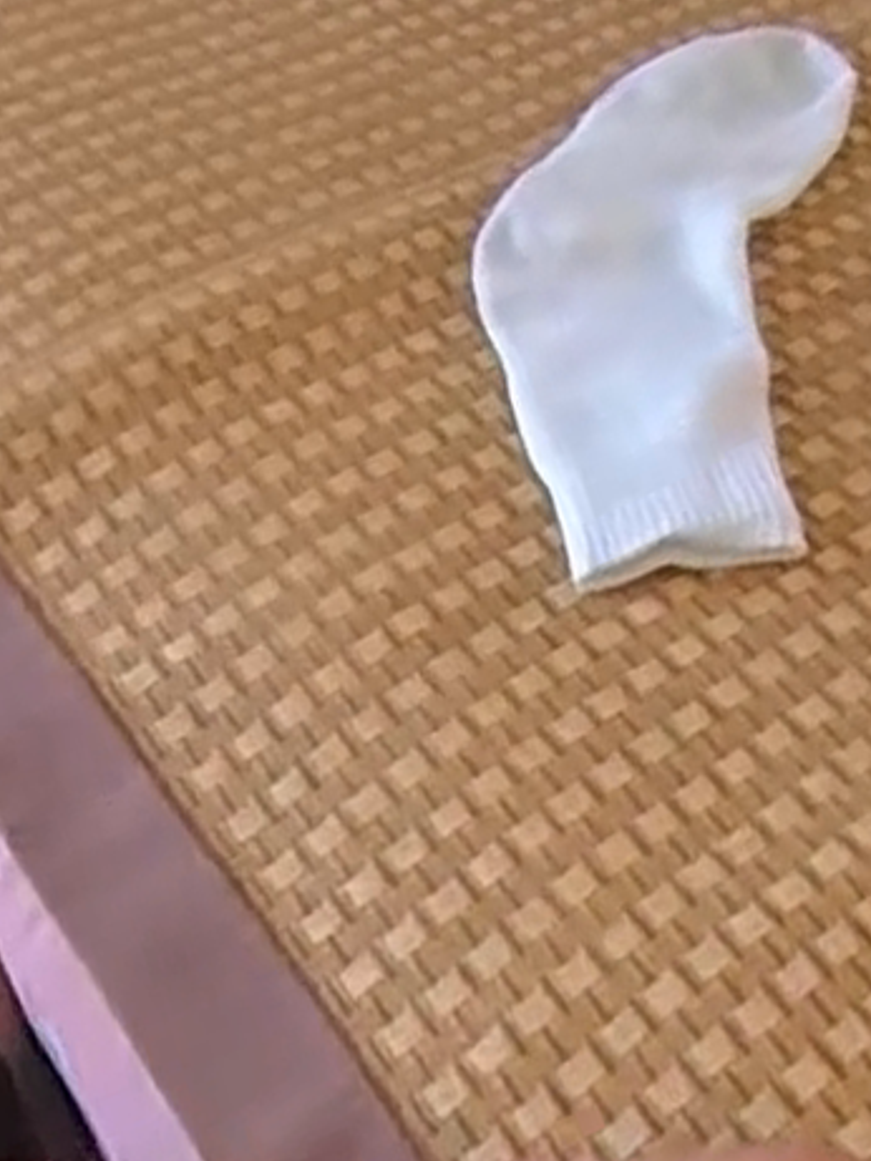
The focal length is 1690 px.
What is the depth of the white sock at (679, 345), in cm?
59.2
